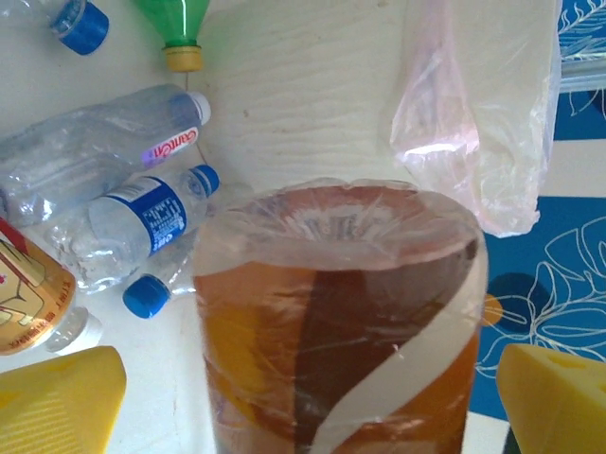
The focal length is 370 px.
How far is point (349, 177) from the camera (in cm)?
31.1
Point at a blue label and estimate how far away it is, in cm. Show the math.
Position in the image: (148, 196)
Endpoints: (131, 183), (175, 238)
Size in the image = √((175 − 131)² + (238 − 183)²) = 70 px
Physical size ≈ 5.2 cm
Distance from the camera = focal length × physical size / size in the image = 370 × 5.2 / 70 = 27.5 cm
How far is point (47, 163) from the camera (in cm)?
21.3
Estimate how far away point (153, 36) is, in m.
0.322
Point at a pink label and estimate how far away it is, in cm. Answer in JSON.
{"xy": [184, 139], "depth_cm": 29.7}
